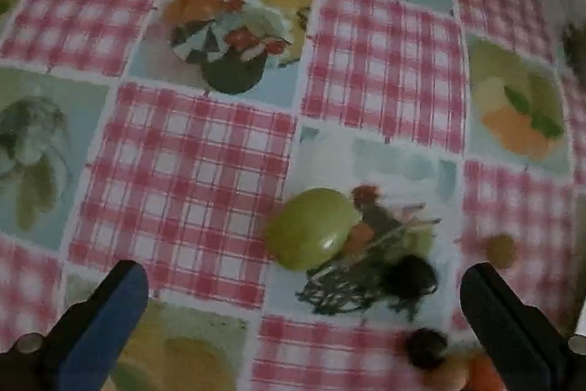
30 mm wide hole, the large green fruit located at x=313, y=225 pass or not
True or false?
Answer: false
